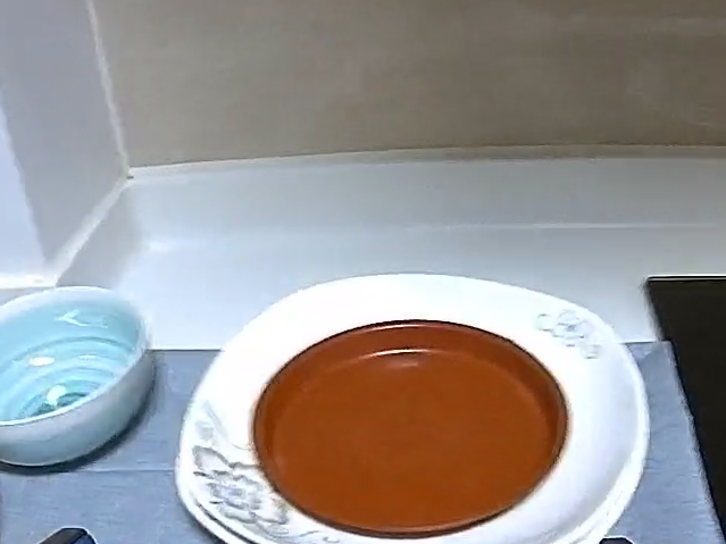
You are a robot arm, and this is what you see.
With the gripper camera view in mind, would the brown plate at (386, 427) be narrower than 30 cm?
Yes
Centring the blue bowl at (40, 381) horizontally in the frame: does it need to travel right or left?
right
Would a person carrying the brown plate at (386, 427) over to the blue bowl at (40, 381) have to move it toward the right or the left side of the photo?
left
